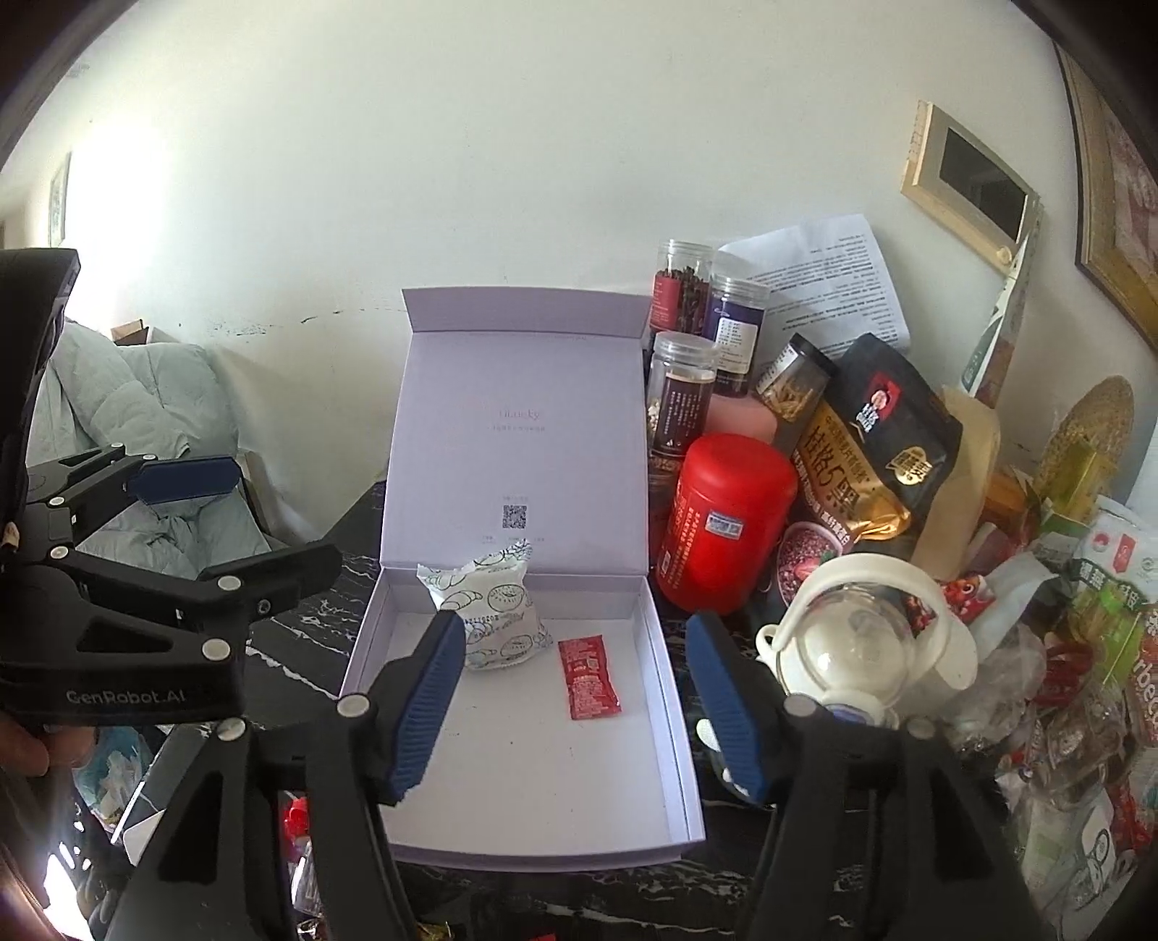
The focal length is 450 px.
Query: Looking from the camera, where would a wedge on the small red sachet at <588, 677> stop it from drifting sideways into the white kettle, left or right?
(A) right (B) left
Result: A
Query: Suppose an object were set at the exact midpoint of the small red sachet at <588, 677> and the white kettle. Would it show up left of the small red sachet at <588, 677> in the image?
(A) yes (B) no
Result: B
Query: Is it wrong to say that the white patterned snack packet at <493, 616> sits right of the red canister from the camera's point of view?
(A) yes (B) no
Result: A
Query: If y grows downward from the top of the photo, does the small red sachet at <588, 677> have a smaller y than the red canister?
(A) no (B) yes
Result: A
Query: Starting above the red canister, does the gripper need to move right in the image to reach the white patterned snack packet at <493, 616>?
(A) yes (B) no
Result: B
